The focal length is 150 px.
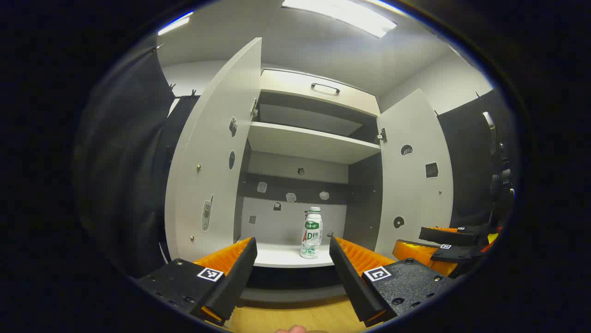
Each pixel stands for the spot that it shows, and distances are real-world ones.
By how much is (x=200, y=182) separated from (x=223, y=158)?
88 mm

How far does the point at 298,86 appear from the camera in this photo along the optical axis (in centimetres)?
46.4

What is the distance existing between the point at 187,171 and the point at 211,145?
0.064 m

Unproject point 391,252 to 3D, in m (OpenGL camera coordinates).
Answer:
(0.293, -0.289, -0.307)

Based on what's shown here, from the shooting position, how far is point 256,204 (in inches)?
23.46

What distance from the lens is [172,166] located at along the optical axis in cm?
10.7

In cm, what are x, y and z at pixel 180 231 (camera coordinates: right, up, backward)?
(-11.3, -7.1, -10.2)

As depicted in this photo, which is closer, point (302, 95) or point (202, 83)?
point (302, 95)

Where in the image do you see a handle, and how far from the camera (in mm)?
(325, 87), 488 mm

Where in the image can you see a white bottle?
[312,232]

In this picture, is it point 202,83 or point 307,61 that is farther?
point 307,61

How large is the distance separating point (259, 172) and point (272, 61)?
2195mm

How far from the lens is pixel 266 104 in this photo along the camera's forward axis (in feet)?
1.696

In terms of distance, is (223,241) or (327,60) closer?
(223,241)

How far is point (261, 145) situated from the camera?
0.571 m

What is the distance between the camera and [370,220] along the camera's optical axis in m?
0.479

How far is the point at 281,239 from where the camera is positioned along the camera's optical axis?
0.584 metres

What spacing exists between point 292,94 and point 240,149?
293mm

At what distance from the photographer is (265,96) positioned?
46.7 cm
